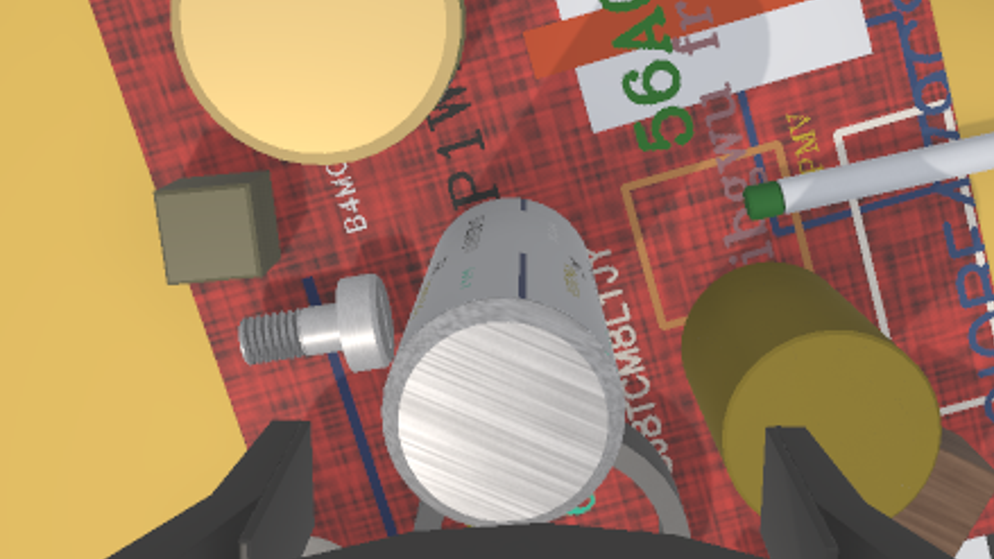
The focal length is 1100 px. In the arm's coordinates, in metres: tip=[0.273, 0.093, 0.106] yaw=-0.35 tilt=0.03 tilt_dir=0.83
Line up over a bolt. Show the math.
Bolt: pixel (327, 329)
Going straight down, the gripper lands at: (533, 329)
Gap right in the picture: about -0.063 m
Gap up in the picture: about -0.034 m
Picture right, in the arm's axes = (cos(yaw), sin(yaw)) = (cos(-0.35), sin(-0.35)) = (0.939, -0.343)
Picture up, in the arm's axes = (-sin(yaw), cos(yaw)) = (0.343, 0.939)
Move = gap right * picture right + gap up * picture up = -0.063 * (0.939, -0.343) + (-0.034) * (0.343, 0.939) = (-0.071, -0.010) m
New position = tip + move = (0.273, 0.093) + (-0.071, -0.010) = (0.202, 0.083) m
Length of the move = sqrt((-0.071)^2 + (-0.010)^2) = 0.072 m
Already lined up (within 0.02 m)? 0.072 >= 0.02, so no
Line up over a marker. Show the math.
Marker: pixel (904, 170)
Going straight down, the gripper lands at: (533, 329)
Gap right in the picture: about 0.119 m
Gap up in the picture: about 0.017 m
Picture right, in the arm's axes = (cos(yaw), sin(yaw)) = (cos(-0.35), sin(-0.35)) = (0.939, -0.343)
Picture up, in the arm's axes = (-sin(yaw), cos(yaw)) = (0.343, 0.939)
Move = gap right * picture right + gap up * picture up = 0.119 * (0.939, -0.343) + 0.017 * (0.343, 0.939) = (0.118, -0.025) m
New position = tip + move = (0.273, 0.093) + (0.118, -0.025) = (0.391, 0.068) m
Length of the move = sqrt(0.118^2 + (-0.025)^2) = 0.121 m
Already lined up (within 0.02 m)? 0.121 >= 0.02, so no
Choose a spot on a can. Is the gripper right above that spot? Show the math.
Can: pixel (506, 372)
Going straight down, the gripper lands at: (533, 329)
Gap right in the picture: about -0.005 m
Gap up in the picture: about -0.009 m
Picture right, in the arm's axes = (cos(yaw), sin(yaw)) = (cos(-0.35), sin(-0.35)) = (0.939, -0.343)
Picture up, in the arm's axes = (-sin(yaw), cos(yaw)) = (0.343, 0.939)
Move = gap right * picture right + gap up * picture up = -0.005 * (0.939, -0.343) + (-0.009) * (0.343, 0.939) = (-0.008, -0.007) m
New position = tip + move = (0.273, 0.093) + (-0.008, -0.007) = (0.265, 0.086) m
Length of the move = sqrt((-0.008)^2 + (-0.007)^2) = 0.011 m
Lined up (within 0.02 m)? 0.011 < 0.02, so yes
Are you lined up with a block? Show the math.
Block: pixel (218, 227)
Going straight down, the gripper lands at: (533, 329)
Gap right in the picture: about -0.095 m
Gap up in the picture: about 0.000 m
Picture right, in the arm's axes = (cos(yaw), sin(yaw)) = (cos(-0.35), sin(-0.35)) = (0.939, -0.343)
Picture up, in the arm's axes = (-sin(yaw), cos(yaw)) = (0.343, 0.939)
Move = gap right * picture right + gap up * picture up = -0.095 * (0.939, -0.343) + 0.000 * (0.343, 0.939) = (-0.089, 0.033) m
New position = tip + move = (0.273, 0.093) + (-0.089, 0.033) = (0.184, 0.126) m
Length of the move = sqrt((-0.089)^2 + 0.033^2) = 0.095 m
Lined up (within 0.02 m)? 0.095 >= 0.02, so no
